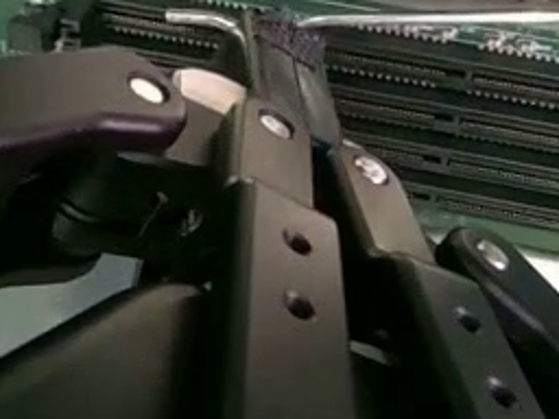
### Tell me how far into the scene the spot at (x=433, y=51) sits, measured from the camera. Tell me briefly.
About 15.9 cm from the camera.

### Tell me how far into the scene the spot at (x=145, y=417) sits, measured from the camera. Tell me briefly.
About 7.5 cm from the camera.

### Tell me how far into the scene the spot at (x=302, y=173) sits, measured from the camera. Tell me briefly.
About 11.6 cm from the camera.

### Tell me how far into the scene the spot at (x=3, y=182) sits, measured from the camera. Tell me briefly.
About 9.8 cm from the camera.

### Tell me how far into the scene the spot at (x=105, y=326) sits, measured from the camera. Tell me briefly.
About 8.3 cm from the camera.

